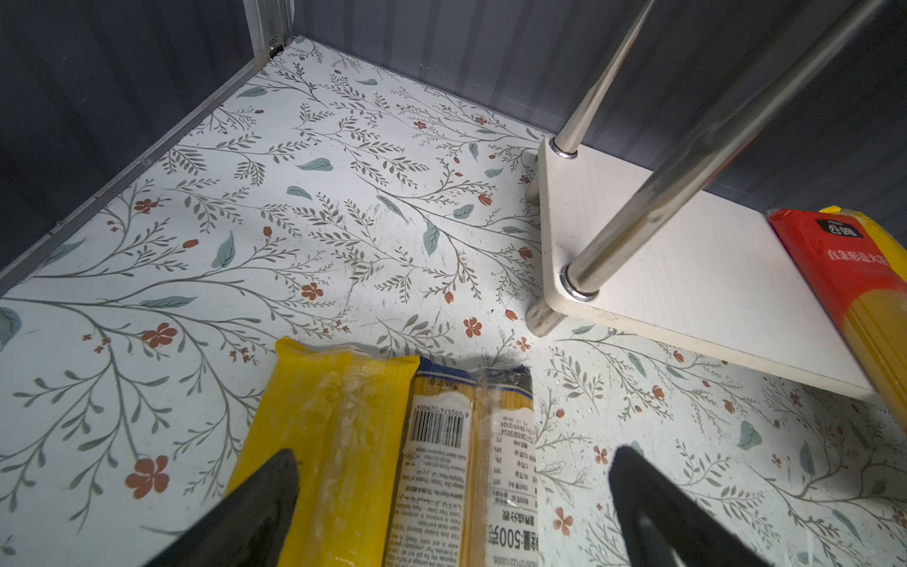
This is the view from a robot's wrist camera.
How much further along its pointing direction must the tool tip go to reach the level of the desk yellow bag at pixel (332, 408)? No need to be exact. 7 centimeters
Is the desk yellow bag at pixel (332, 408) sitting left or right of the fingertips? left
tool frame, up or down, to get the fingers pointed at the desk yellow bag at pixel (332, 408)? down
